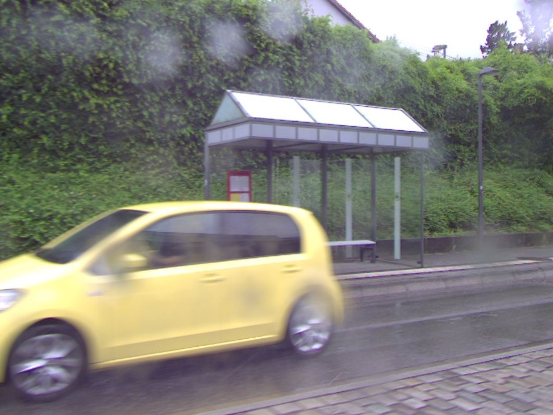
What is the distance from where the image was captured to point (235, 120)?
9.30m

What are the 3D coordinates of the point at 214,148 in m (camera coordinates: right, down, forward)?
(-1.44, -1.30, 12.75)

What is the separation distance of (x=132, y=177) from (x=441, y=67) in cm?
1043

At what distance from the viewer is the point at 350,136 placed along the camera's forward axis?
10.3 metres

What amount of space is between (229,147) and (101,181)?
3.39 m

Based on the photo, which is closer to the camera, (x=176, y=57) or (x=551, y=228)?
(x=176, y=57)

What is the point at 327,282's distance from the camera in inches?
216

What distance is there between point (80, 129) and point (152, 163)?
1600 millimetres

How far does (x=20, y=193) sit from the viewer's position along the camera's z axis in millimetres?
9999

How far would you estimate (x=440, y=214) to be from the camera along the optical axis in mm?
15073

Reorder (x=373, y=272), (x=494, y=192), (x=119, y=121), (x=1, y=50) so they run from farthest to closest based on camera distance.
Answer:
(x=494, y=192) > (x=119, y=121) > (x=1, y=50) > (x=373, y=272)

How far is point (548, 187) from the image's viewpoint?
60.1 ft

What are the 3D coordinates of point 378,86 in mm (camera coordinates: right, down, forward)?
(2817, -3259, 15782)

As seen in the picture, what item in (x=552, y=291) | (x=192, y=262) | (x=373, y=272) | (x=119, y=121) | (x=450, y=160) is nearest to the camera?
(x=192, y=262)

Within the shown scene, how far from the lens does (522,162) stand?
19.5 metres

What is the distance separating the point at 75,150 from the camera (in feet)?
36.2

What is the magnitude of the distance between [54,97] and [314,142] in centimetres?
541

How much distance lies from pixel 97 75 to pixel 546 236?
13.6 metres

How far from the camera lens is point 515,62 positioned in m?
19.5

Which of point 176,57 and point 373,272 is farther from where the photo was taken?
point 176,57

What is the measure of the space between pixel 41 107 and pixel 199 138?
342 cm

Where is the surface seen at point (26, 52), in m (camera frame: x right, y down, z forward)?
(-4.86, -2.90, 10.49)

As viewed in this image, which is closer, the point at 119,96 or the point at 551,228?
the point at 119,96
